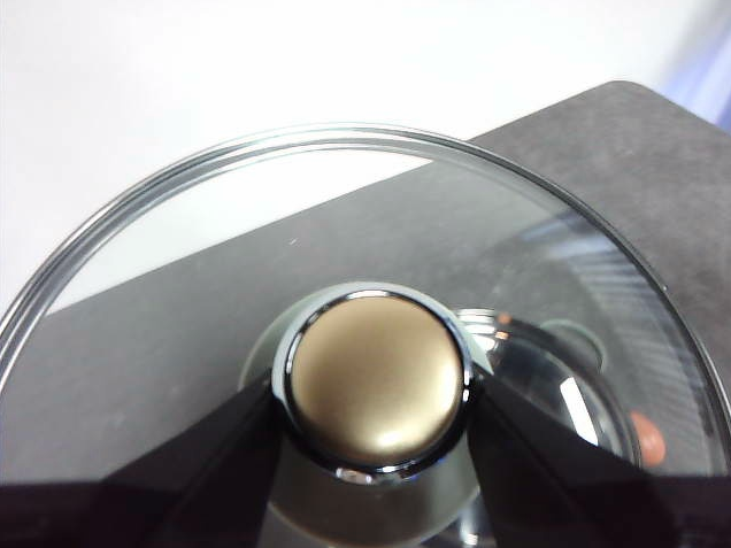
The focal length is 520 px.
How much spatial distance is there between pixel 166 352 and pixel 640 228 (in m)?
0.664

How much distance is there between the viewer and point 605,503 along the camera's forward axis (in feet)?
0.219

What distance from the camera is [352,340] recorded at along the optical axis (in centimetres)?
11.1

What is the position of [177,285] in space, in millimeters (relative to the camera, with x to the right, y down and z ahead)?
(-250, 15, 701)

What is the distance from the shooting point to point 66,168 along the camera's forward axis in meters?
0.565

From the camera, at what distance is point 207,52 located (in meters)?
0.566

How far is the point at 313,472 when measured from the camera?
4.46 inches

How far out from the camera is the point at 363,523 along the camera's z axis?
111 mm

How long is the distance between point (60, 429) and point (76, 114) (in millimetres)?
335

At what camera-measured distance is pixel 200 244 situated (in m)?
0.728

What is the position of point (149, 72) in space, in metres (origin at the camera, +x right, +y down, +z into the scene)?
(-0.223, -0.209, 0.548)

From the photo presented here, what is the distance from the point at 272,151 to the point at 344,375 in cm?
13.8

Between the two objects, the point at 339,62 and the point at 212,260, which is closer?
the point at 339,62

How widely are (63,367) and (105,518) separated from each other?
25.99 inches

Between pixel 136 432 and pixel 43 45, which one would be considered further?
pixel 136 432

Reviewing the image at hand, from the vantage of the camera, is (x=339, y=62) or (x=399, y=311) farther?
(x=339, y=62)

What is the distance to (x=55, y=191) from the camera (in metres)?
0.574
